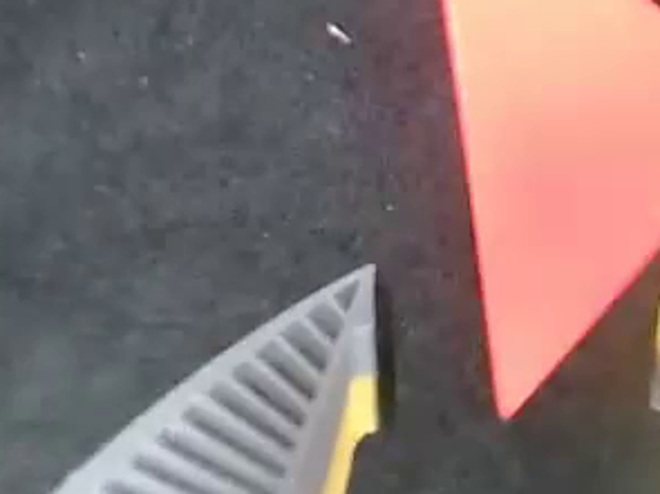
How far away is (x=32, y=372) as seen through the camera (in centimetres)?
17.5

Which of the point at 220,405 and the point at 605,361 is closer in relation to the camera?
the point at 220,405

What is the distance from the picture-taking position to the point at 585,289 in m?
0.169

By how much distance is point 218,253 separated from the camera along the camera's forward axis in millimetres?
165

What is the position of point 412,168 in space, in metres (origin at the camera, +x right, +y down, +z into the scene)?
(0.013, -0.012, 0.157)

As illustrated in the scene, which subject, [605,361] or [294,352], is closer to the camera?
[294,352]

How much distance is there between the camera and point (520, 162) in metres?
0.160

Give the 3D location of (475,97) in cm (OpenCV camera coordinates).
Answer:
(2.2, -2.3, 15.5)

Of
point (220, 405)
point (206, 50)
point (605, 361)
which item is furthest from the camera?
point (605, 361)

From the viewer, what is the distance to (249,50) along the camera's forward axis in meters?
0.151

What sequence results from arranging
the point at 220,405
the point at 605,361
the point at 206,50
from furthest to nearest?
the point at 605,361 > the point at 206,50 > the point at 220,405

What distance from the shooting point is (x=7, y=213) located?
163mm

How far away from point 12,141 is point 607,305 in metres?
0.098

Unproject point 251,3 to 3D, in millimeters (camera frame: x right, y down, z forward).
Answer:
(-12, -36, 148)

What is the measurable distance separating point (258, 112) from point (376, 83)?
18mm

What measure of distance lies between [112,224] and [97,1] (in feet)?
0.115

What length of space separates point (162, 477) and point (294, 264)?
7.3 centimetres

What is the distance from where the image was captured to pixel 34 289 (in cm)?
16.8

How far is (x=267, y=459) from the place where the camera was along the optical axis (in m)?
0.096

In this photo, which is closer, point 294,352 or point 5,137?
point 294,352

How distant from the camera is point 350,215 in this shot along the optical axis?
0.161 metres

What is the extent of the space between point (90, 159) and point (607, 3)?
0.083 m
